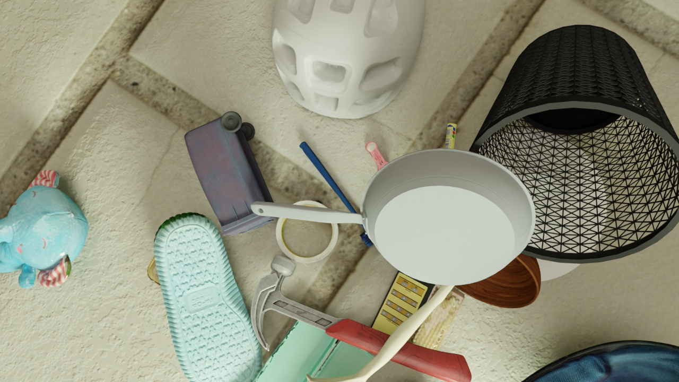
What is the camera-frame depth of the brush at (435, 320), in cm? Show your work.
Opposite edges: (462, 292), (422, 346)
Physical span across the line of sight ~ 9.7 cm
Span in pixels = sqrt((462 - 422)**2 + (346 - 292)**2) = 67 px
Focal length ~ 490 px
Depth = focal length * physical span / span in pixels = 490 * 9.7 / 67 = 70.9 cm
